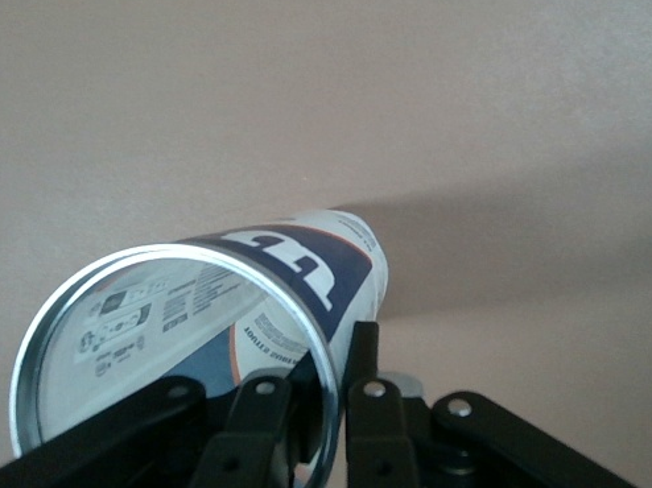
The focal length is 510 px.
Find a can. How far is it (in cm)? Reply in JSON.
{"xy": [218, 307], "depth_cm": 20.0}
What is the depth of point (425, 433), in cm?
11.0
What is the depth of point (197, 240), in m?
0.137
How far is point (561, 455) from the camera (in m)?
0.097
